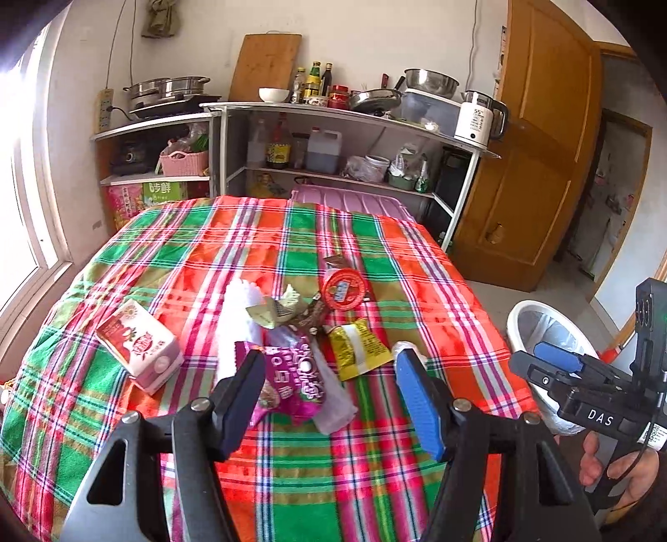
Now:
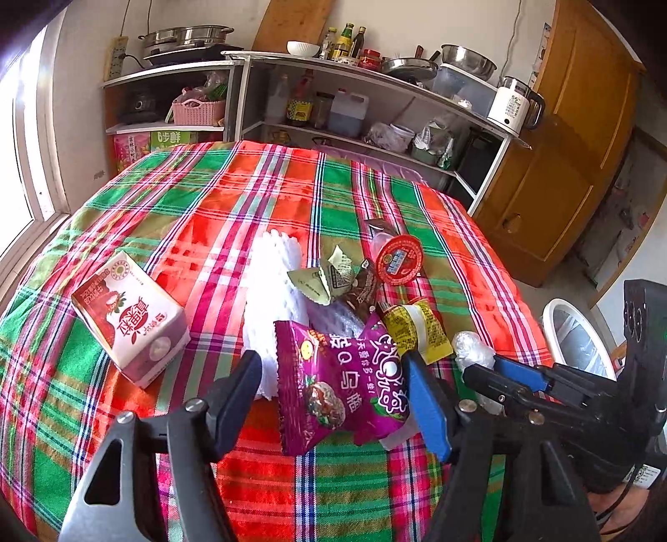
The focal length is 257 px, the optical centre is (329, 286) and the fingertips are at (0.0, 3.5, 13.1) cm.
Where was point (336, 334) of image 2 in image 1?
[272, 346]
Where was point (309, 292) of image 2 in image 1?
[261, 321]
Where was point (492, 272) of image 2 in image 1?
[448, 287]
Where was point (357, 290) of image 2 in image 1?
[303, 317]
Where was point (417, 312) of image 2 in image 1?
[353, 329]
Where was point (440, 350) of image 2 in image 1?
[380, 359]
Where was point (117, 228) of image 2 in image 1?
[123, 280]
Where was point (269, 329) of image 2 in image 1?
[232, 347]
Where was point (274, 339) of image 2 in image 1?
[234, 353]
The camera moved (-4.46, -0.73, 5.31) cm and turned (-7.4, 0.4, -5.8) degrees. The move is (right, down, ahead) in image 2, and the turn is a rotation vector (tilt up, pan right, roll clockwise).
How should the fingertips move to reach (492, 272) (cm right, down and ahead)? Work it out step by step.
In image 1: (448, 287)
Lens distortion: too large to triangulate
Depth by eye ≈ 28.7 cm
Right of the camera ≈ 21.3 cm
Down from the camera ≈ -1.9 cm
From the fingertips = (right, down, depth) - fingertips = (21.3, -1.9, 28.7) - (0.0, 3.5, 13.1) = (21.3, -5.4, 15.6) cm
Between the fingers? no
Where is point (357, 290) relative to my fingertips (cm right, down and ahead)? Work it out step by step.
In image 1: (303, 317)
Lens distortion: small
Without the rotation = (303, 317) rotated by (7.4, -0.4, 5.8) degrees = (300, 281)
Disparity in x = 300 - 357 = -57 px
Pixels from centre = 300 - 329 = -29 px
Depth = (focal length * move right - pixels from centre * move ahead) / disparity = (257 * (-4.46) - (-29) * 5.31) / (-57) = (-1146.22 - (-153.99)) / (-57) = -992.23 / (-57) = 17.4 cm
Right of the camera = (x - centre x) * depth / focal length = (357 - 329) * 17.4 / 257 = 1.9 cm
Down from the camera = (y - centre y) * depth / focal length = (290 - 286) * 17.4 / 257 = 0.3 cm
From the fingertips = (right, down, depth) - fingertips = (1.9, 0.3, 17.4) - (0.0, 3.5, 13.1) = (1.9, -3.2, 4.3) cm
Between the fingers? no
